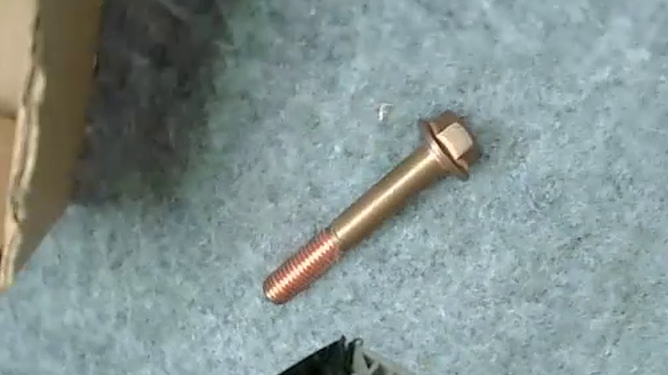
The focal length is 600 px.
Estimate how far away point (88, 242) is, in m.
0.170
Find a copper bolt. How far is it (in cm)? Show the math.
Position in the image: (371, 207)
Endpoints: (284, 260), (470, 130)
Size in the image = sqrt((470 - 284)**2 + (260 - 130)**2) = 227 px
Real size ~ 6.6 cm
Depth = focal length * real size / size in the image = 600 * 6.6 / 227 = 17.4 cm
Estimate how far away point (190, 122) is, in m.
0.157
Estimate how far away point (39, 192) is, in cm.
12.3
